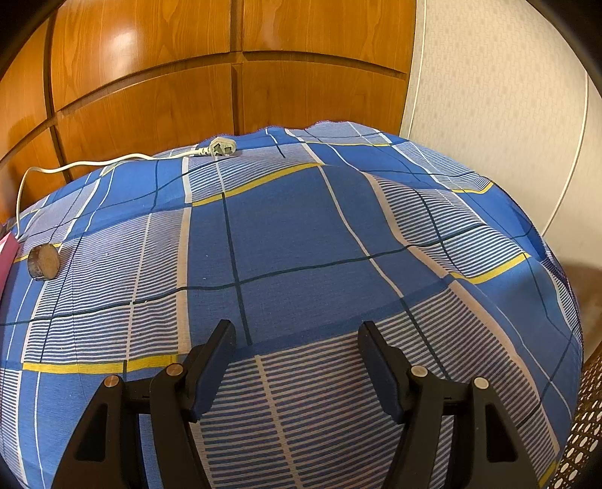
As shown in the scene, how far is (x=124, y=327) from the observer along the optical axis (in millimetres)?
111

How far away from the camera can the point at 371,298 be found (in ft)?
0.451

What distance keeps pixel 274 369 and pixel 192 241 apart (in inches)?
4.59

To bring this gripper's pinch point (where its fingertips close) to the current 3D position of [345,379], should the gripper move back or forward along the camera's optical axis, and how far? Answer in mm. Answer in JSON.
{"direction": "back", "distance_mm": 28}

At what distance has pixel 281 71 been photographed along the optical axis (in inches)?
12.22

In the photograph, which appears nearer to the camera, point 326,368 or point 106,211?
point 326,368

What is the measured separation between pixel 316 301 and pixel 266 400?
0.064 meters

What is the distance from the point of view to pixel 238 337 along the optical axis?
11.6 centimetres

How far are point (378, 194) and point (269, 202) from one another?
3.83 inches

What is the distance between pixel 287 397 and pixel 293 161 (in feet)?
0.660

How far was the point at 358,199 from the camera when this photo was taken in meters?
0.194

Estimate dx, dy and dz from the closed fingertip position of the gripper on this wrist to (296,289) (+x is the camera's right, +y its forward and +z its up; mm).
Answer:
(-1, 12, 20)

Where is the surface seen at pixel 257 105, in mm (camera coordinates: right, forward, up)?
(-71, 349, 285)

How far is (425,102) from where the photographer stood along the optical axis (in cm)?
37.3

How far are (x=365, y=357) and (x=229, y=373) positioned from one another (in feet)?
0.217

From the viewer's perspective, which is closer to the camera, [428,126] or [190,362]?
[190,362]

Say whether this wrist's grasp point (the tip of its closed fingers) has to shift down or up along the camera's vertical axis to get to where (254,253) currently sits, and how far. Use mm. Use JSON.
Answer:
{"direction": "up", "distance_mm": 42}

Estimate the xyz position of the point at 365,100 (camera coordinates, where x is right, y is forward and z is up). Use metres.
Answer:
(0.151, 0.397, 0.352)

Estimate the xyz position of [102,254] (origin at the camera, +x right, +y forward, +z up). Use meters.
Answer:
(-0.175, 0.155, 0.007)

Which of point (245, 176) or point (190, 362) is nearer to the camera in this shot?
point (190, 362)

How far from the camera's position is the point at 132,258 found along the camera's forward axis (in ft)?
0.504

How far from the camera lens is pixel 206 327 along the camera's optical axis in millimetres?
117

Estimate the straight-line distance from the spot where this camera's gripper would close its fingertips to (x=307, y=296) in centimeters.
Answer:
1.9

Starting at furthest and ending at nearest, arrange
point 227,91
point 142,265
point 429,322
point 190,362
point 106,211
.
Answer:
point 227,91
point 106,211
point 142,265
point 429,322
point 190,362

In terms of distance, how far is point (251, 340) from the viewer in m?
0.115

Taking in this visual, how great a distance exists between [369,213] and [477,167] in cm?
35.1

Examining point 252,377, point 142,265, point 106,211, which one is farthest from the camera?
point 106,211
